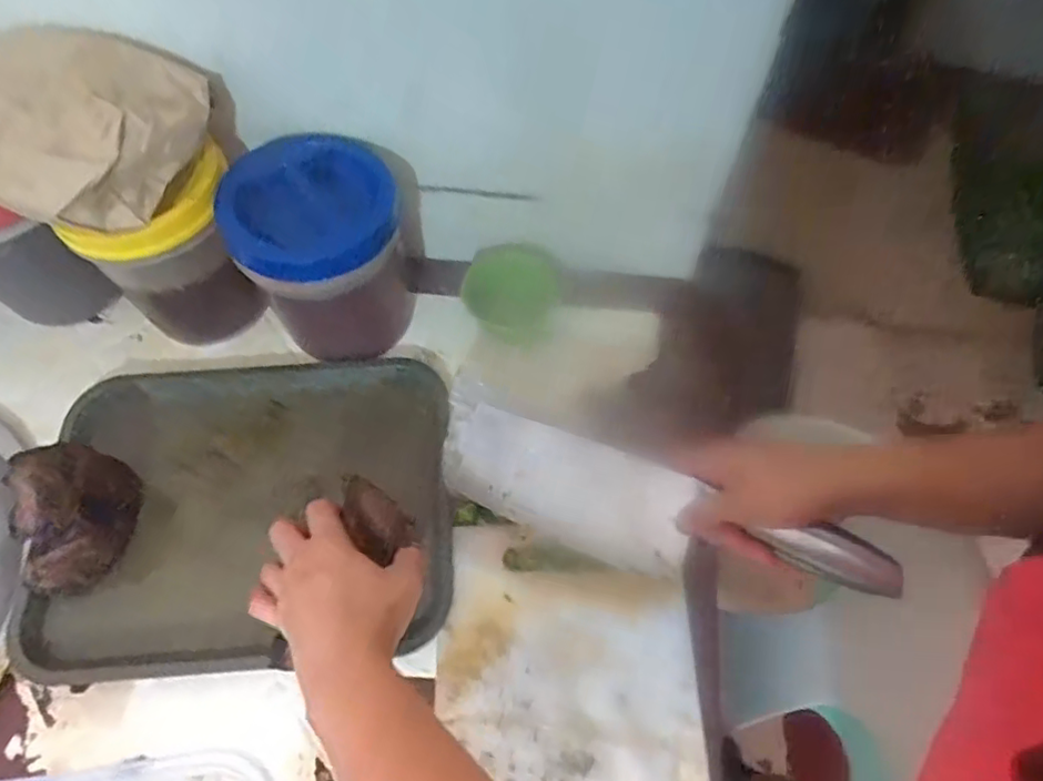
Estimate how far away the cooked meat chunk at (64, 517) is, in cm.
51.6
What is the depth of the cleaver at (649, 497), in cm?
46.7
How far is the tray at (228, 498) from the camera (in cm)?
55.5
